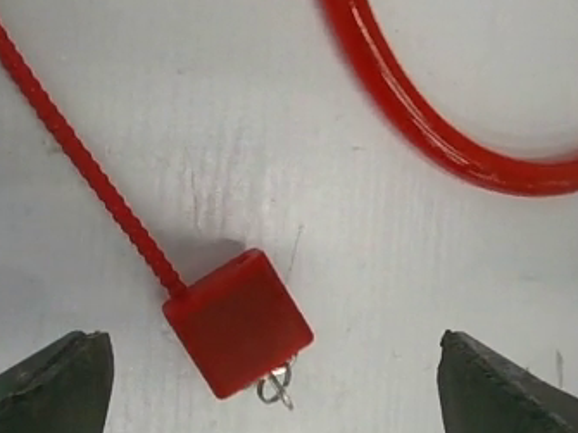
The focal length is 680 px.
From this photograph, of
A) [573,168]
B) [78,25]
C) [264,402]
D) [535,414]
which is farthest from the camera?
[573,168]

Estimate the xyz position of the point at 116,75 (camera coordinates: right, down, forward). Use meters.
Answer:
(-0.047, -0.038, 0.187)

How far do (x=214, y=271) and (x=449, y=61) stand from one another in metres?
0.10

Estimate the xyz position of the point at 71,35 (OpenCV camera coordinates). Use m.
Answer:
(-0.058, -0.048, 0.181)

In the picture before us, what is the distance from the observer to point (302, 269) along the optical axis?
214mm

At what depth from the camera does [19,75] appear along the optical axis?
175mm

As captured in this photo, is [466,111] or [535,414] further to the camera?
[466,111]

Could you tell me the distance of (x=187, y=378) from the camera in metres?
0.20

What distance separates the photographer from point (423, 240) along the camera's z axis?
0.23m

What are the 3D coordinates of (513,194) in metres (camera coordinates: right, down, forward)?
(0.077, -0.007, 0.235)

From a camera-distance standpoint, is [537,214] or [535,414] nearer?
[535,414]

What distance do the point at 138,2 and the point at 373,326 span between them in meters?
0.12

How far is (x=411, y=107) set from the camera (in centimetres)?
21.3

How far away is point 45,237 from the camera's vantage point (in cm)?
18.3

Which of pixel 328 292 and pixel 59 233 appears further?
pixel 328 292

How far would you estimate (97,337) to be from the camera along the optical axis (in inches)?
5.42

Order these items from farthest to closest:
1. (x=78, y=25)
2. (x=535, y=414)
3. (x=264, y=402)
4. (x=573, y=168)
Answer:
1. (x=573, y=168)
2. (x=264, y=402)
3. (x=78, y=25)
4. (x=535, y=414)

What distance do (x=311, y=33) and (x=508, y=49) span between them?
0.238ft

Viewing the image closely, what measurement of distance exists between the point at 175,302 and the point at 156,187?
34mm

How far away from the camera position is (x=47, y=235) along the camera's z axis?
0.18 meters

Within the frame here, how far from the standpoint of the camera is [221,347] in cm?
18.6

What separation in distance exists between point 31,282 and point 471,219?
145 mm

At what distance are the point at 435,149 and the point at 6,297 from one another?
0.449 ft
